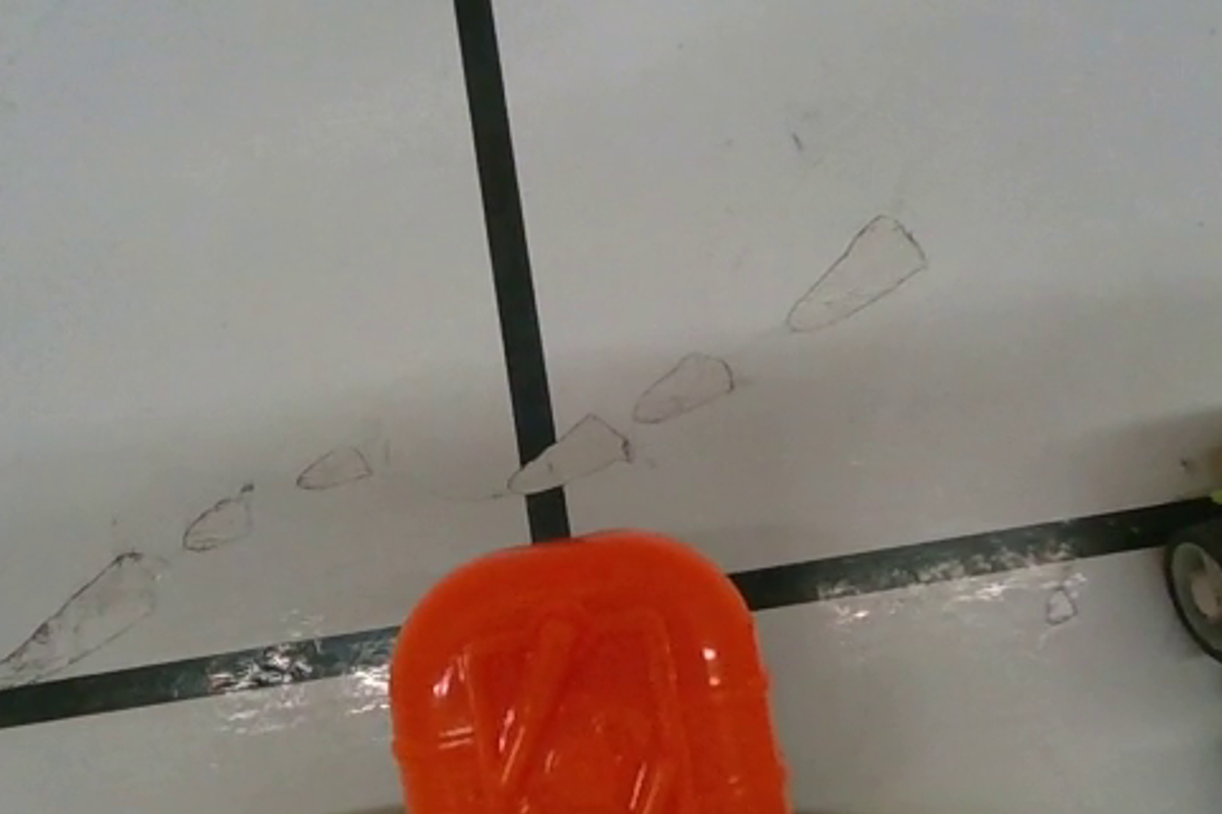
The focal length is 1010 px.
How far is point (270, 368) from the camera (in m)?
0.102
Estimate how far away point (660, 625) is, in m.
0.065
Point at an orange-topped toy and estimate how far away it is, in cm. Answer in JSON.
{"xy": [581, 716], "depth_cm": 6.4}
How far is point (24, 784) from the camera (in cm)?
9.9
